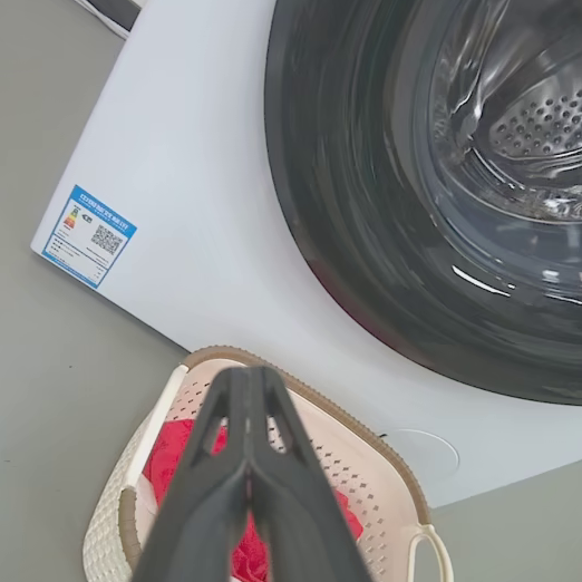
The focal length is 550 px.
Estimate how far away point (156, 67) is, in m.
0.445
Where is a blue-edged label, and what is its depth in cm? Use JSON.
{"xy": [89, 236], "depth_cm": 58.6}
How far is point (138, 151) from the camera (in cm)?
50.0
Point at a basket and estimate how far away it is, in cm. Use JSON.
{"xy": [374, 485], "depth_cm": 57.8}
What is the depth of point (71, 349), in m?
0.599
